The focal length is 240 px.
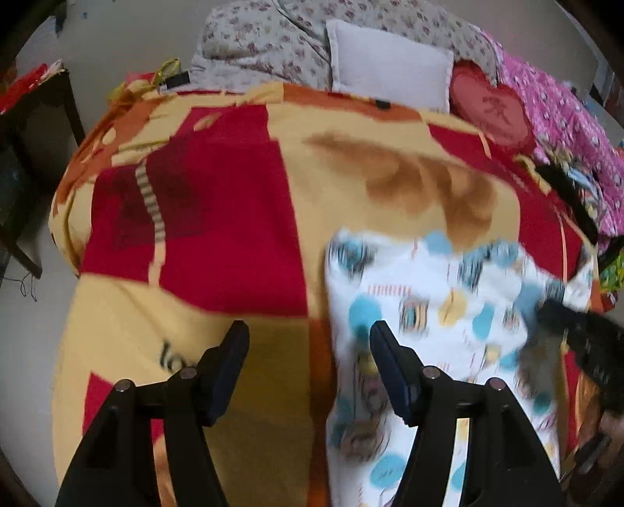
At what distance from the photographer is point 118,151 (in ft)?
0.780

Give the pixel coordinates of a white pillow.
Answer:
(386, 74)

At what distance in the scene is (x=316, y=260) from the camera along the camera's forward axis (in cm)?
18.1

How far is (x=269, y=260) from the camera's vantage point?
0.180 meters

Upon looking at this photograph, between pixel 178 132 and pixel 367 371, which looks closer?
pixel 367 371

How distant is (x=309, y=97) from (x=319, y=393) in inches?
15.22

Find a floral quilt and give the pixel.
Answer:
(265, 51)

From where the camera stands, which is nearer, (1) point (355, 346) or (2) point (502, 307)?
(1) point (355, 346)

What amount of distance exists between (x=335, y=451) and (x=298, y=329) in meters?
0.087

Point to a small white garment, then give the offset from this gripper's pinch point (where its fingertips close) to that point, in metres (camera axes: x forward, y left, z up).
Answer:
(437,312), offset (0.024, -0.093, -0.002)

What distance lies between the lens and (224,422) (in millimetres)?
122

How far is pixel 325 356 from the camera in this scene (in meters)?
0.153

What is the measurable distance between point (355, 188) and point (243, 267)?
4.09 inches

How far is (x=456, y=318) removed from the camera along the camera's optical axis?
154 millimetres

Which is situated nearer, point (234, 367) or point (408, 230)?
point (234, 367)

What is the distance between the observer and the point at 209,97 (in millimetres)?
359

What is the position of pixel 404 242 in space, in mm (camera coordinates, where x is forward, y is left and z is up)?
(159, -67, 14)

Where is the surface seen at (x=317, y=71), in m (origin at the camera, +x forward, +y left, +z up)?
(0.511, -0.022, 0.531)

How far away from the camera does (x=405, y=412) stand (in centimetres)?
6.6

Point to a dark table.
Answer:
(49, 92)

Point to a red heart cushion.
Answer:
[495, 105]

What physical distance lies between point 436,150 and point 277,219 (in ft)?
0.872
